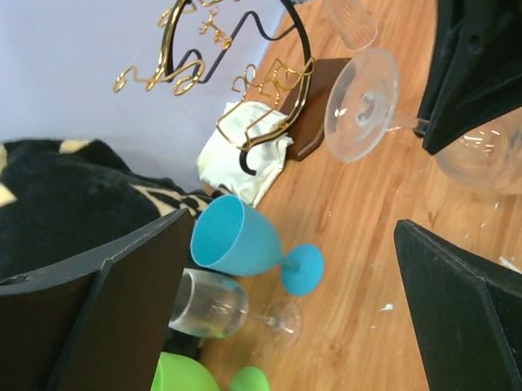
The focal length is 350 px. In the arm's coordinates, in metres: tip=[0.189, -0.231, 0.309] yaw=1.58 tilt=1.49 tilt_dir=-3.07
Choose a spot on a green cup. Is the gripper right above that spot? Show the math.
Green cup: at (178, 373)
Where the gripper would land: (479, 335)
Error right in the image ≈ -0.258 m
Error up in the image ≈ -0.037 m
Image right, in the arm's axes = (cos(yaw), sin(yaw)) = (cos(1.58), sin(1.58)) = (-0.009, 1.000)
Image up, in the arm's axes = (-sin(yaw), cos(yaw)) = (-1.000, -0.009)
Move = error right · image right + error up · image up = -0.258 · (-0.009, 1.000) + (-0.037) · (-1.000, -0.009) = (0.039, -0.258) m
New position = tip + move = (0.189, -0.231) + (0.039, -0.258) = (0.228, -0.489) m
Distance to move = √(0.039² + (-0.258)²) = 0.261 m
Lined up (within 0.02 m)? 0.261 ≥ 0.02, so no
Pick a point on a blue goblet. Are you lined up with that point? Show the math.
Blue goblet: at (245, 233)
Where the gripper would land: (479, 335)
Error right in the image ≈ -0.166 m
Error up in the image ≈ 0.090 m
Image right, in the arm's axes = (cos(yaw), sin(yaw)) = (cos(1.58), sin(1.58)) = (-0.009, 1.000)
Image up, in the arm's axes = (-sin(yaw), cos(yaw)) = (-1.000, -0.009)
Move = error right · image right + error up · image up = -0.166 · (-0.009, 1.000) + 0.090 · (-1.000, -0.009) = (-0.089, -0.167) m
New position = tip + move = (0.189, -0.231) + (-0.089, -0.167) = (0.100, -0.398) m
Distance to move = √((-0.089)² + (-0.167)²) = 0.189 m
Lined up (within 0.02 m)? 0.189 ≥ 0.02, so no
